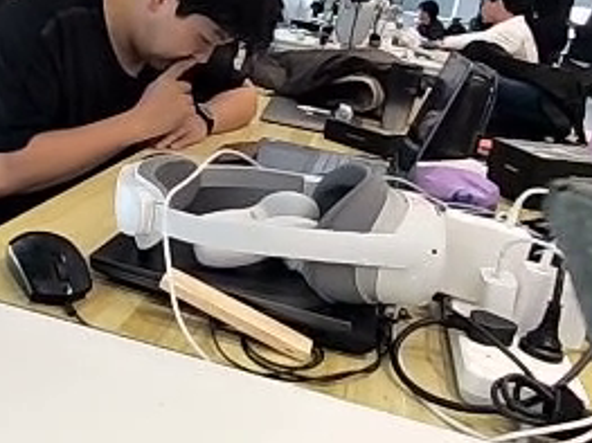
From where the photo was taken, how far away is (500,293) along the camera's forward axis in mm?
615

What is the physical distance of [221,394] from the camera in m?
0.475

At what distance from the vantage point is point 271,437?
446mm

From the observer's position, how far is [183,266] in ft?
1.980

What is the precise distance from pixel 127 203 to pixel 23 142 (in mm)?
445

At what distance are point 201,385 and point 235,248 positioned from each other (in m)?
0.127

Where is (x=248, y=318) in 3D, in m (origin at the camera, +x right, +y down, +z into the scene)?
(-0.039, 0.077, 0.552)

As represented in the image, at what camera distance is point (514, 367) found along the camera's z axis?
55.7 centimetres

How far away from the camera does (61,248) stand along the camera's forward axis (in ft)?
1.898

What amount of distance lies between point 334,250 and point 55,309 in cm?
23.3

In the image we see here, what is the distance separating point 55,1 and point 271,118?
2.226 ft

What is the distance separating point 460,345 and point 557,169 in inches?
28.26

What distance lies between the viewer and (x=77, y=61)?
978 mm

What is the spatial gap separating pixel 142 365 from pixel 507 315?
316 mm

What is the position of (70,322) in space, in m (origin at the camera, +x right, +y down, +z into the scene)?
(-0.174, 0.078, 0.516)

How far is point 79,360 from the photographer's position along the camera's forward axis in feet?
1.558

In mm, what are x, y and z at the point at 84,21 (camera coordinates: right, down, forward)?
(-318, -302, 983)

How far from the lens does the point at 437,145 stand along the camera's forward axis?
1.166m
